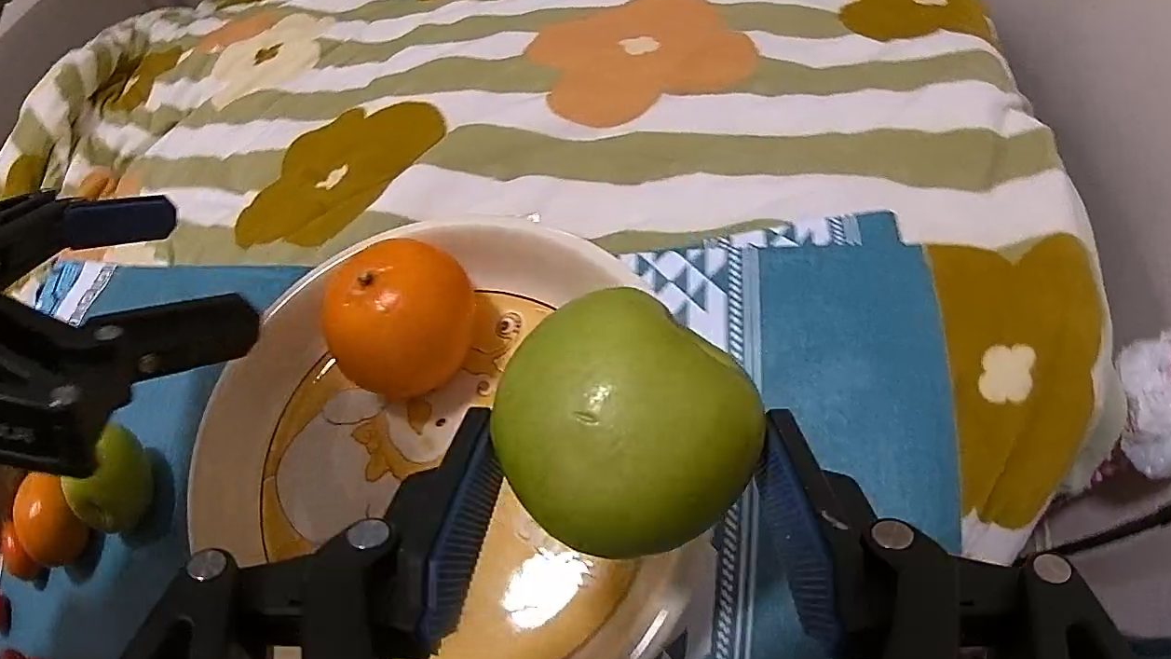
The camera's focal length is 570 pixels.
> Tell me the width of the green apple near (626, 431) in the real world.
~5.0 cm
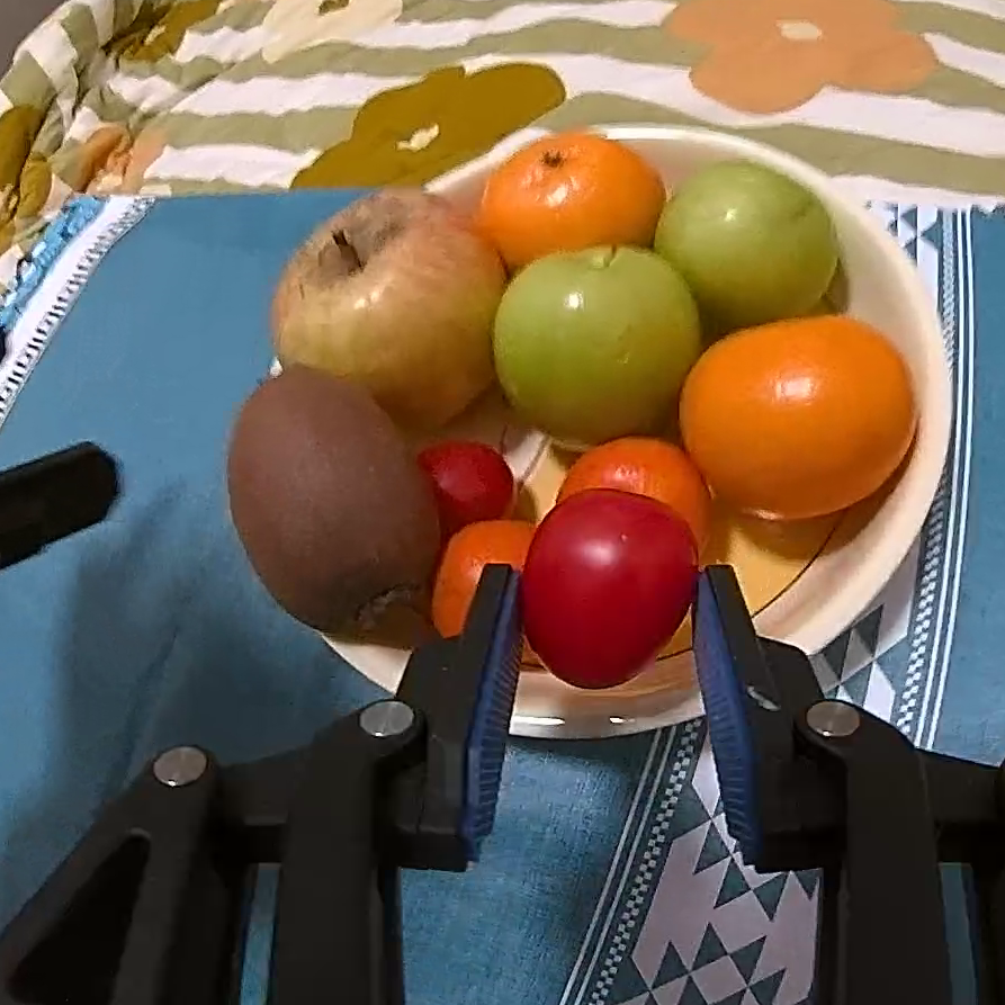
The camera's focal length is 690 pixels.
> Tell me the width of the small red tomato near (610, 562) in the real world.
~2.9 cm
